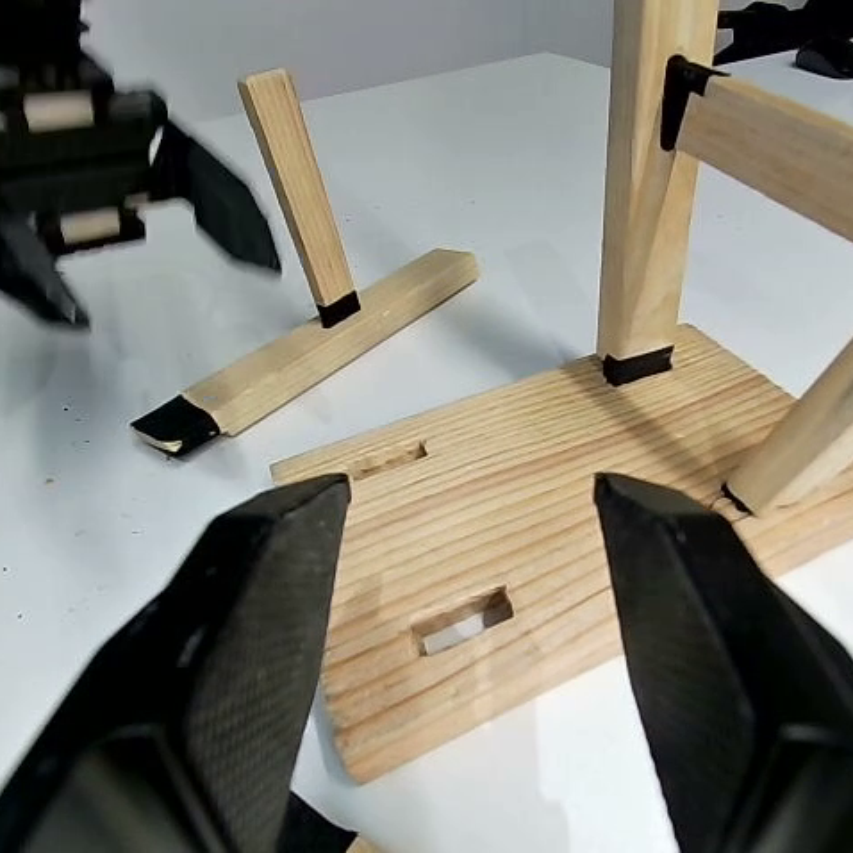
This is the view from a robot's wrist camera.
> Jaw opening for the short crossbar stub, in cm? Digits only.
2.4
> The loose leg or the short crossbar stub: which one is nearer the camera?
short crossbar stub
